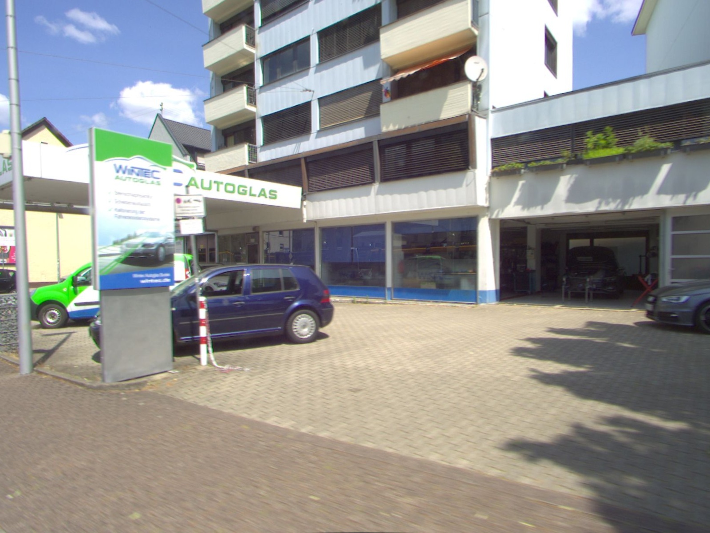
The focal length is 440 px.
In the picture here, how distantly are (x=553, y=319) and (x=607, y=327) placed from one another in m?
1.52

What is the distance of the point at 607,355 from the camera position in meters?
6.38

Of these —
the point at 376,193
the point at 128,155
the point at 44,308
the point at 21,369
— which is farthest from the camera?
the point at 376,193

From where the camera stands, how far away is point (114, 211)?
5.46m

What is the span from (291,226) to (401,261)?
574 cm

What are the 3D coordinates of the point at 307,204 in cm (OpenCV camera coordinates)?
(-194, -242, 1795)

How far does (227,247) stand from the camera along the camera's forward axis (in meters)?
23.6

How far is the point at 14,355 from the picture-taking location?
23.1ft

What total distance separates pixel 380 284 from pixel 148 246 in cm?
1144

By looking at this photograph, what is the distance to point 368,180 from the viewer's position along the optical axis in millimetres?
16031

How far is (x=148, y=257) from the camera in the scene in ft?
18.9

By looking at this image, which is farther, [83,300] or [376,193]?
[376,193]

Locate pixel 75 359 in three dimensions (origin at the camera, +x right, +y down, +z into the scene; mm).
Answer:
(-4460, 1422, 6969)

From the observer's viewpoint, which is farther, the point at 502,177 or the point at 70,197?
the point at 70,197

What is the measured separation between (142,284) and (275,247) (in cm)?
1473

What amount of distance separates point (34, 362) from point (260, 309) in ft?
11.1

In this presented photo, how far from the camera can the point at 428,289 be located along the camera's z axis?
601 inches

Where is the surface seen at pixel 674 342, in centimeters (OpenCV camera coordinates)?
(537, 123, 723)

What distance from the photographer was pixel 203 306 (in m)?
6.38

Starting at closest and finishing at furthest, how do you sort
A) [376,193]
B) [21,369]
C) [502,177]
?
[21,369] < [502,177] < [376,193]

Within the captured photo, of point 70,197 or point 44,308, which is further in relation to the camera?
point 70,197

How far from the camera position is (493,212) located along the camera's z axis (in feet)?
45.3

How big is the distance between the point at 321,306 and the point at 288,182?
38.7 ft
